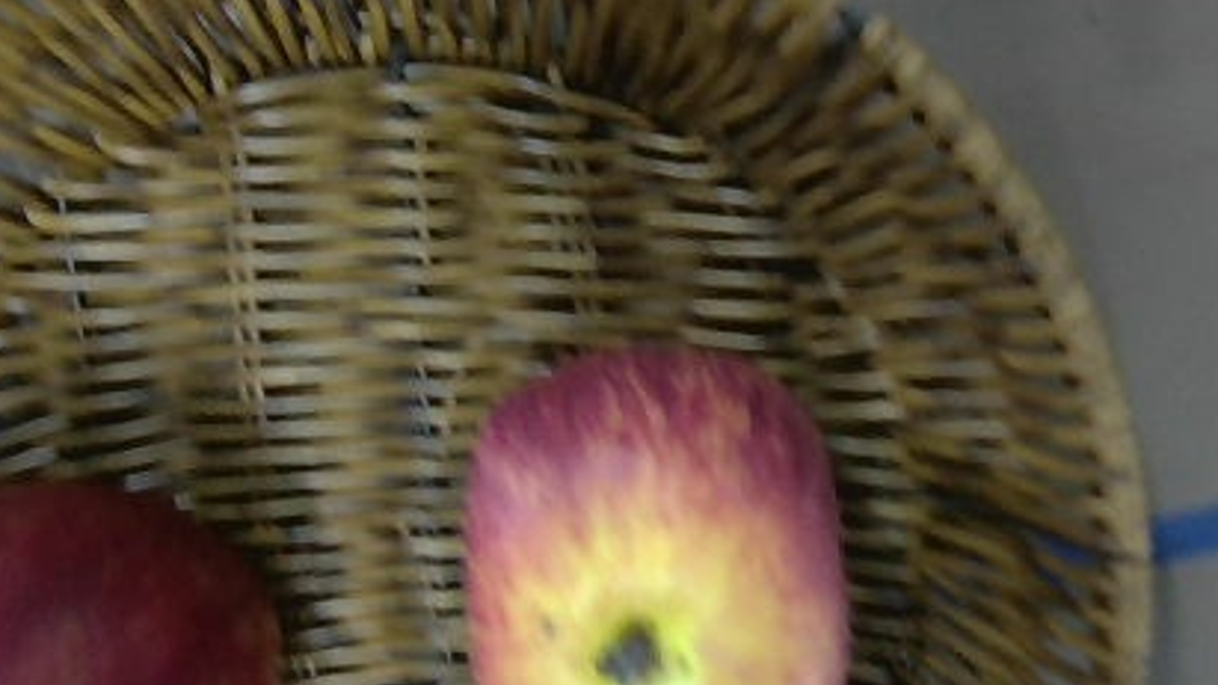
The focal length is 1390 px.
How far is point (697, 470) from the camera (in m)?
0.217
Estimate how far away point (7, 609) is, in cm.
21.4
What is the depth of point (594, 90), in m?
0.255
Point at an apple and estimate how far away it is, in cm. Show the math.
Location: (653, 523)
Endpoints: (470, 596), (842, 569)
Size in the image = sqrt((842 - 470)^2 + (596 - 569)^2) = 373 px
True size ≈ 6.1 cm
Depth = focal length * true size / size in the image = 1390 * 6.1 / 373 = 22.7 cm
